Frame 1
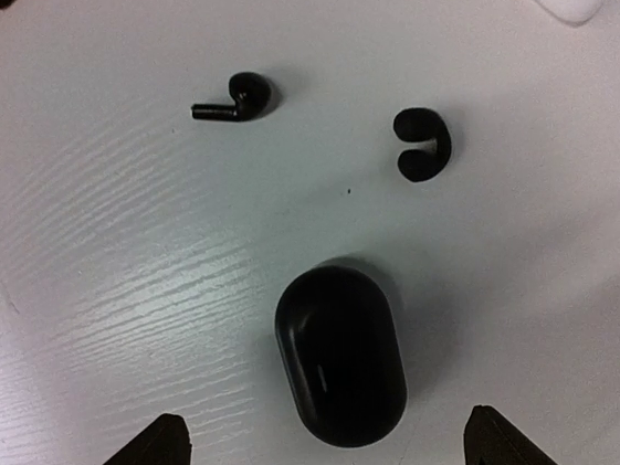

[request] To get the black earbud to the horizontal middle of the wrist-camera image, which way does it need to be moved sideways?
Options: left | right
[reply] left
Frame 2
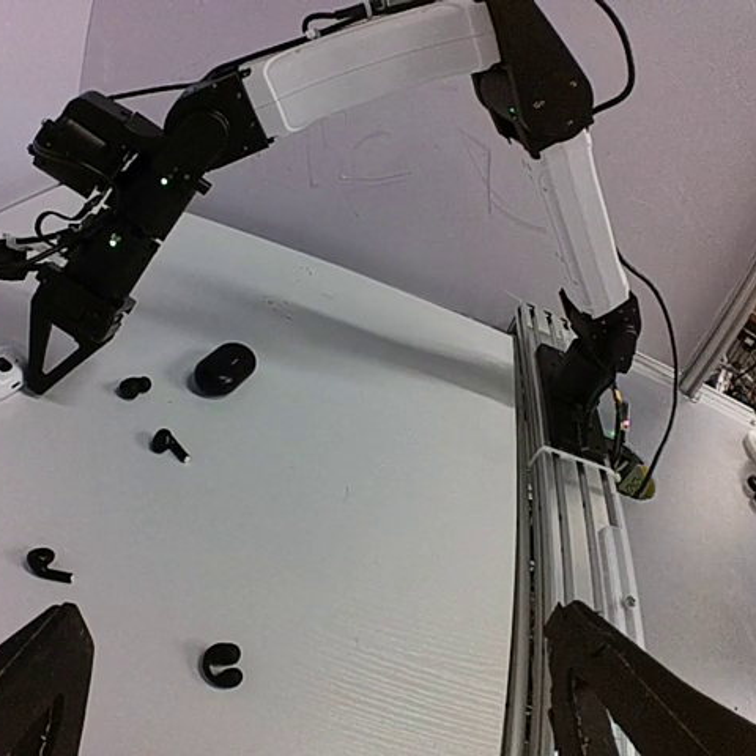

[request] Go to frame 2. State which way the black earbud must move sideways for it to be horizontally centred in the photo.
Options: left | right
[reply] right
